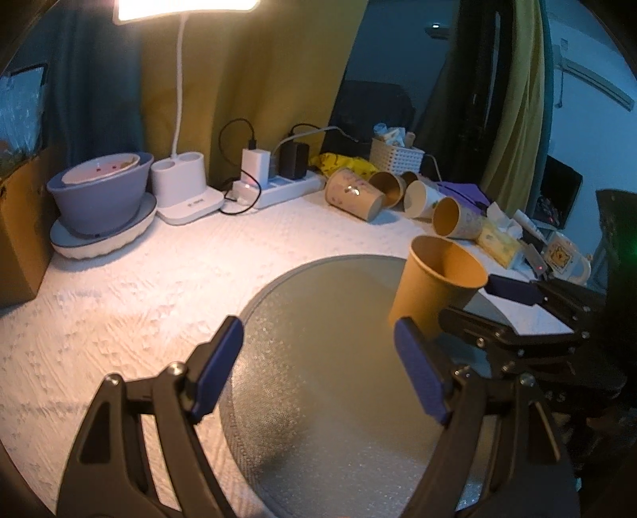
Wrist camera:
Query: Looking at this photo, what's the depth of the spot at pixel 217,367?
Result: 81 millimeters
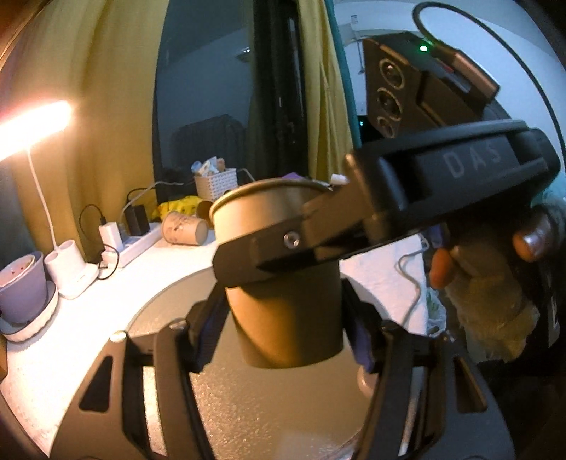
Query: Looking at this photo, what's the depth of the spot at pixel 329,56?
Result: 1023 millimeters
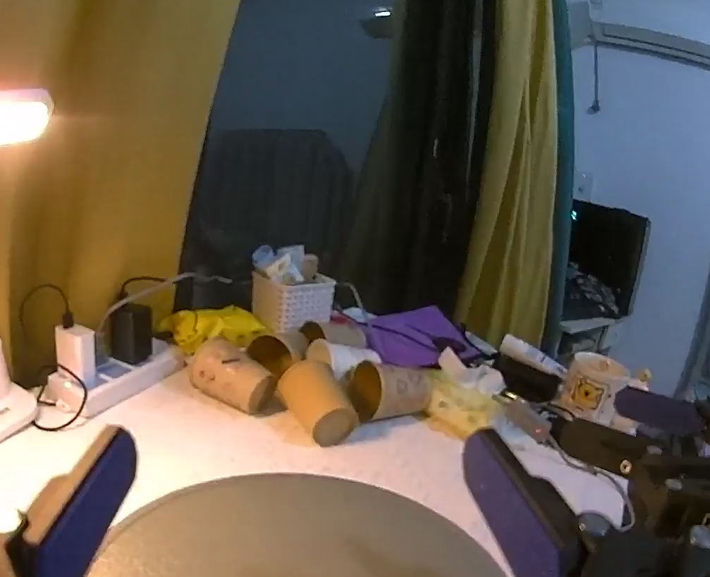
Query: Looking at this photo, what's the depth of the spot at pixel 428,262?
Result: 1332 millimeters
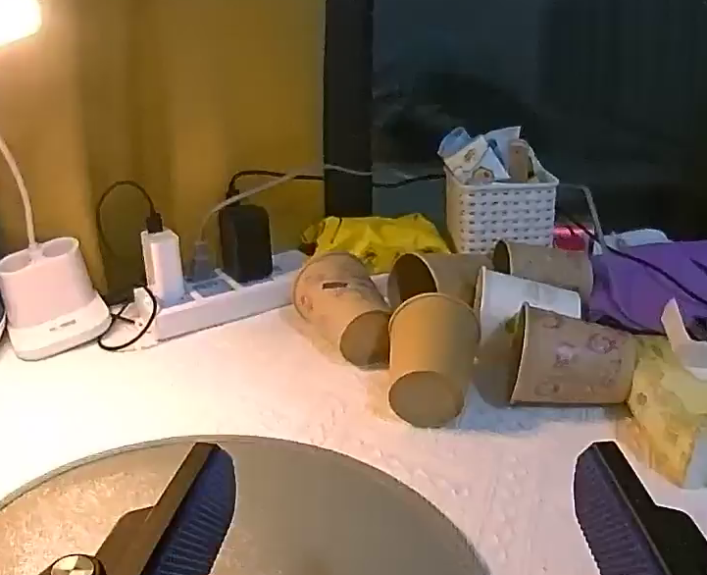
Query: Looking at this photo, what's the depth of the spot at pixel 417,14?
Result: 667 millimeters
